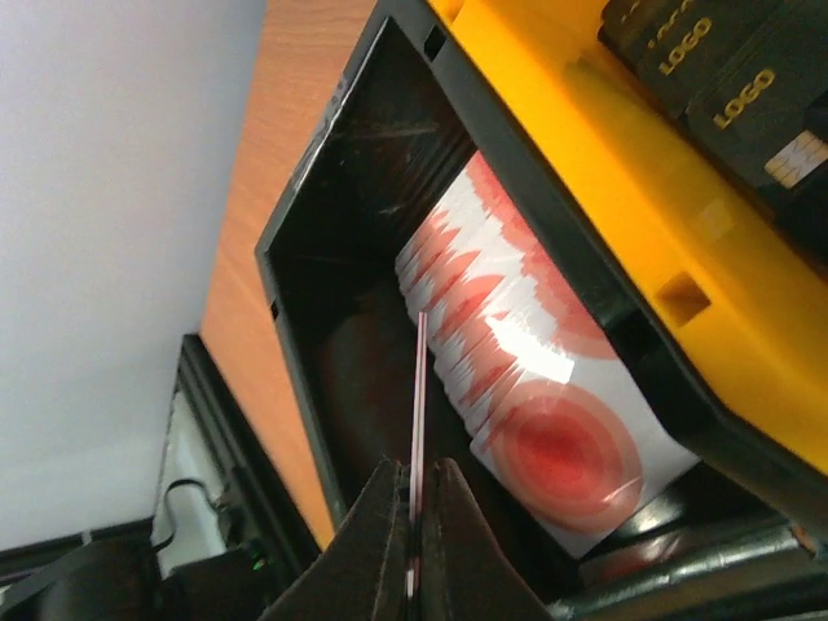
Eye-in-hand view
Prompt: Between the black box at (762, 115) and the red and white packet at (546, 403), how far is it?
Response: Somewhere around 0.102 m.

